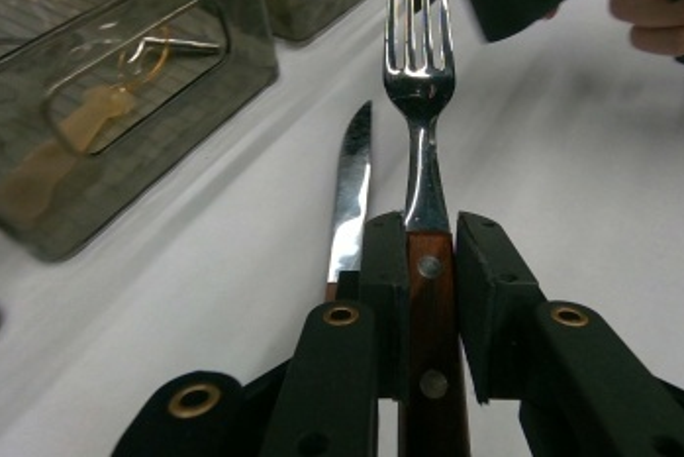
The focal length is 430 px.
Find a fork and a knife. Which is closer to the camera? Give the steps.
Fork: pixel (422, 75), depth: about 12.9 cm
Knife: pixel (351, 195), depth: about 19.6 cm
Comparison: 12.9 < 19.6
Closer to the camera: fork
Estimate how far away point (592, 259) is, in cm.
18.5
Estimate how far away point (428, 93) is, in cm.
12.5
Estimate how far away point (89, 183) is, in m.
0.167
